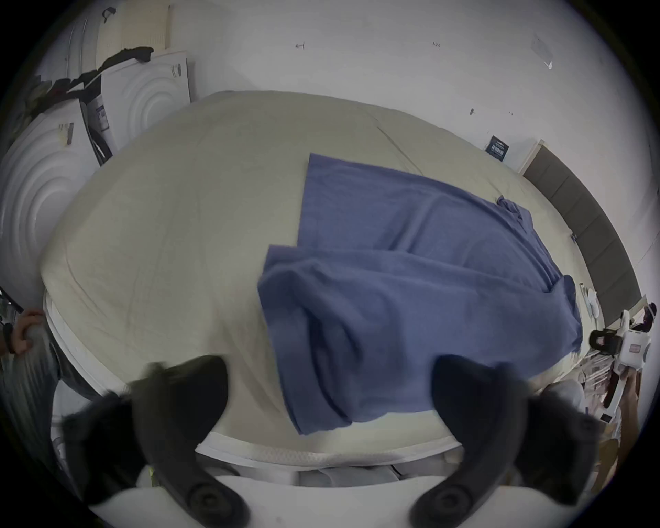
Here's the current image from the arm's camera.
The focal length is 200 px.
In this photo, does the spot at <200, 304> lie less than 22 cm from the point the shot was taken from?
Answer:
Yes
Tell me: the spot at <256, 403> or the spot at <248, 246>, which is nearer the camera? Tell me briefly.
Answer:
That's the spot at <256, 403>.
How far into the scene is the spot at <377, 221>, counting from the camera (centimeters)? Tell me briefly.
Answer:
I'd estimate 23.3 cm.
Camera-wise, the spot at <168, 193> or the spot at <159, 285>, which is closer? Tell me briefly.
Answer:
the spot at <159, 285>
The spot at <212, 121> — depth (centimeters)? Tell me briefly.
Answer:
About 37.3 cm from the camera.
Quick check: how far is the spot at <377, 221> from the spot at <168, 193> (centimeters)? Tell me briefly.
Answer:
31.0 cm or so.
